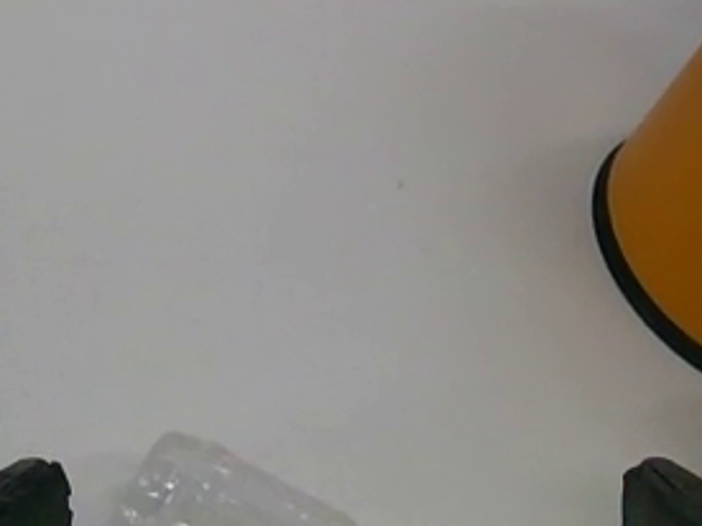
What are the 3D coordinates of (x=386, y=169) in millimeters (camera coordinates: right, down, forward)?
(22, -55, 613)

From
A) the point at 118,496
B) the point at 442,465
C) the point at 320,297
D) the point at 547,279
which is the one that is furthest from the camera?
the point at 547,279

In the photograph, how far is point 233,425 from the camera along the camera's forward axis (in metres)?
0.476

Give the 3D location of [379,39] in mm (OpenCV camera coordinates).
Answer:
(19, -148, 684)

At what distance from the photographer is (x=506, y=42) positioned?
0.728 metres

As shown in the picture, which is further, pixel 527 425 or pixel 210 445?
pixel 527 425

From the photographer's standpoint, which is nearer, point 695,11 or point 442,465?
point 442,465

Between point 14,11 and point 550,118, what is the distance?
0.347 meters

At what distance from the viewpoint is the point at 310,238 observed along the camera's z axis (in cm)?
56.1

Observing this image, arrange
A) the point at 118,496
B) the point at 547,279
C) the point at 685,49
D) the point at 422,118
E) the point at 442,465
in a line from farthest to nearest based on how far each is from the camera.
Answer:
the point at 685,49, the point at 422,118, the point at 547,279, the point at 442,465, the point at 118,496

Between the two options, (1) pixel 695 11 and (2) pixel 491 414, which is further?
(1) pixel 695 11

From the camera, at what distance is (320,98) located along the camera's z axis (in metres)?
0.632

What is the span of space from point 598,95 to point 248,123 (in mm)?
272

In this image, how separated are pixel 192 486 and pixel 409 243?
20.5cm

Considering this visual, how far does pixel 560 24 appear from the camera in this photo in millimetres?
764

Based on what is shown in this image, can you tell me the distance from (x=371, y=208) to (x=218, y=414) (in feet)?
0.561

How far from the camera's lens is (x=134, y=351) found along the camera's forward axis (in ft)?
1.587

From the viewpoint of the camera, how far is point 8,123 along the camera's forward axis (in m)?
0.545

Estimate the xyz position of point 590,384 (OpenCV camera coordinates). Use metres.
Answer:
(0.137, 0.069, 0.562)

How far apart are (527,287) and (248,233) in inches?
6.60

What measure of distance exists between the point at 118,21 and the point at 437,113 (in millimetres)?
205

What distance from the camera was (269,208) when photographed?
56.5 centimetres

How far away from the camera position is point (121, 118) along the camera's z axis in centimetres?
57.2
